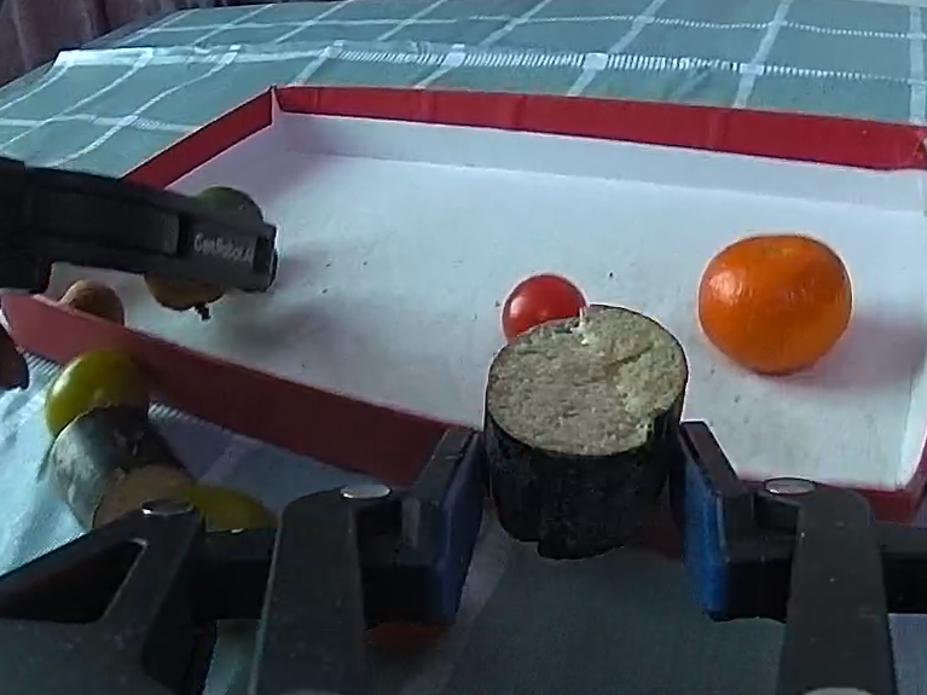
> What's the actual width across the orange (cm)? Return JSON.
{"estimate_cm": 4.4}
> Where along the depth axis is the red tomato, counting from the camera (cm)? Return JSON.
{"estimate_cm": 27.1}
